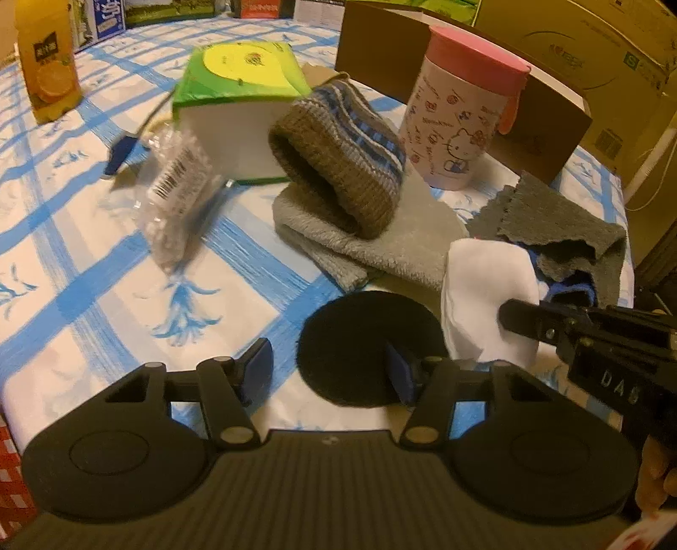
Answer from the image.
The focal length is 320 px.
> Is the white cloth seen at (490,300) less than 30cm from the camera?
Yes
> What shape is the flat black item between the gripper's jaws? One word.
Oval
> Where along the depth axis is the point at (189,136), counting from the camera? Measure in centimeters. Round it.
18cm
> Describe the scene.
A black gripper reaches over a cluttered table, with a second gripper at the right holding something white and soft. Folded cloths, a knitted striped item, a green and white box and a pink-lidded cup are spread around. Cardboard boxes and an orange drink bottle sit further back.
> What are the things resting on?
A table with a blue and white patterned cloth
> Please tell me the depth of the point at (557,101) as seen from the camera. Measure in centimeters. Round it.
24cm
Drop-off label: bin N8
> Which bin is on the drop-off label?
The label says bin N8.
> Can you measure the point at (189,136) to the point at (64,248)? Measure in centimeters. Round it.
13cm
